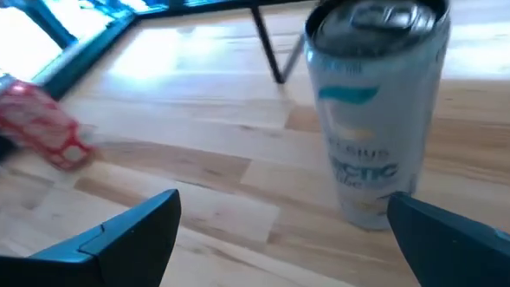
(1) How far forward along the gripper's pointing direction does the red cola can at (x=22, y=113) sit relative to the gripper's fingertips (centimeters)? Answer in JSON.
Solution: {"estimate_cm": 22.2}
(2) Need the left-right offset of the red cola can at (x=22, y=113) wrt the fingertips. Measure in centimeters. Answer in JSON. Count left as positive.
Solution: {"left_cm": 28.9}
